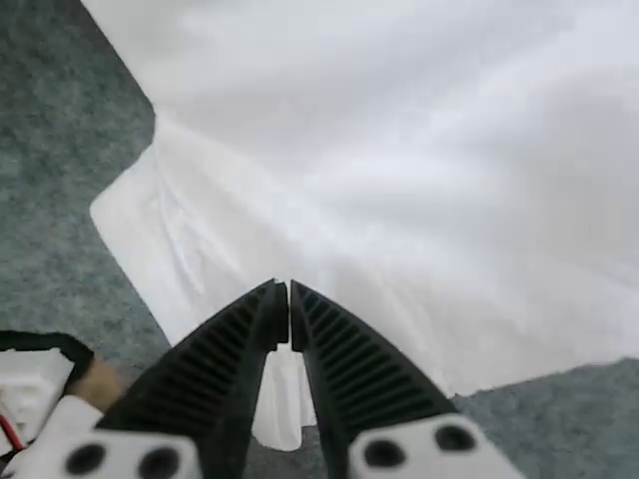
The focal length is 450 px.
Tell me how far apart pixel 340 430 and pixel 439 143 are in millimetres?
98

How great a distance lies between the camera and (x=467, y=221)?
15.7 centimetres

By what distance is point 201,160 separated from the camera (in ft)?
0.470

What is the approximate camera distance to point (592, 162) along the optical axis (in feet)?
0.497

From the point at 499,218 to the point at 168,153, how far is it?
113 mm

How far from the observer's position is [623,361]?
0.184m

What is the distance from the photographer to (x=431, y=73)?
0.138m

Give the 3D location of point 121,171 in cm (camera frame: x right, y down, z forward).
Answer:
(-6.1, -2.0, 14.3)

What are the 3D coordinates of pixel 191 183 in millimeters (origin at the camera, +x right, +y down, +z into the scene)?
(-39, -16, 146)

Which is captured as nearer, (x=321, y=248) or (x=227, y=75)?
(x=227, y=75)

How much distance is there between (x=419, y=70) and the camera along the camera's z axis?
13.7cm

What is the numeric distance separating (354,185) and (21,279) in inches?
4.66

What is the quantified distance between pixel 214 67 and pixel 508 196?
10.4 cm

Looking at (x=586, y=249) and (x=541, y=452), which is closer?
(x=586, y=249)

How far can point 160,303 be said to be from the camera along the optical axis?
163 mm

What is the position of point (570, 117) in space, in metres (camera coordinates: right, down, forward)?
(0.082, -0.037, 0.145)

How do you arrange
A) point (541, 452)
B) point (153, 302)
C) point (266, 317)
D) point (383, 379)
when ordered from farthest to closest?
point (541, 452) > point (153, 302) > point (266, 317) > point (383, 379)

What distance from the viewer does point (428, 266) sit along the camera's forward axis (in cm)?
16.3

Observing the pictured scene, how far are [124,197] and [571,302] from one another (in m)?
0.165

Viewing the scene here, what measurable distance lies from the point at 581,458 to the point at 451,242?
13.2 cm

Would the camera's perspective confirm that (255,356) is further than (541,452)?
No

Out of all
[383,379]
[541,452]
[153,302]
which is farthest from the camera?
[541,452]

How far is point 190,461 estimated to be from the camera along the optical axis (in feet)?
0.234
